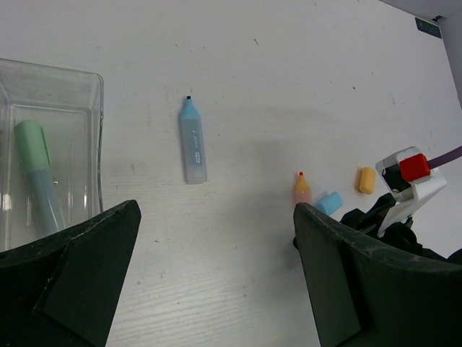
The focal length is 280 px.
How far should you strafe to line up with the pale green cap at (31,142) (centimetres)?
16.3cm left
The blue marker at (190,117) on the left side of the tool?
yes
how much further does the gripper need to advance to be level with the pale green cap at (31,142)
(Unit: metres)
about 0.093m
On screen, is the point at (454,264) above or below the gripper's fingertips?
below
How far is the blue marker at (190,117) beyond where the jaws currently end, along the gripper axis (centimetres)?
about 17.4cm
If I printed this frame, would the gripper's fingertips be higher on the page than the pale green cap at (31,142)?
no
